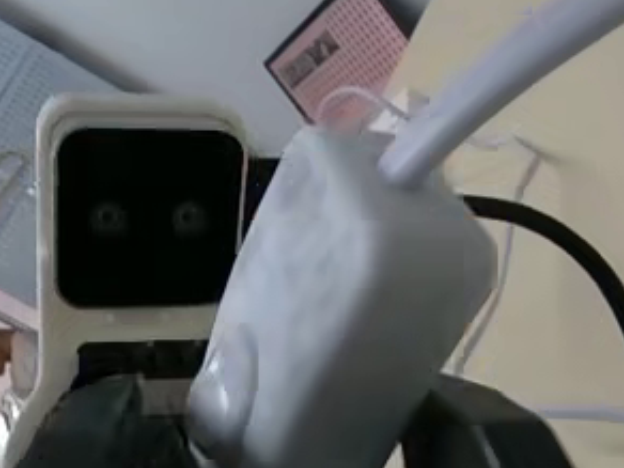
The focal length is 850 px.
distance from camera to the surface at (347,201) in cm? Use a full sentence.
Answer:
The surface at (347,201) is at a depth of 7.8 cm.
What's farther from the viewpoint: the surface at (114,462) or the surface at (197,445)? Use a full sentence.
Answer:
Of the two, the surface at (114,462) and the surface at (197,445), the farther is the surface at (197,445).
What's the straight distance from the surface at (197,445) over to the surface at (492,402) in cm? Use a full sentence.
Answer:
The real-world distance between the surface at (197,445) and the surface at (492,402) is approximately 3.2 cm.
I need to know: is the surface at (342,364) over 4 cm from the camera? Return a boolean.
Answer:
True
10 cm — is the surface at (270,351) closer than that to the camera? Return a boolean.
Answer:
True
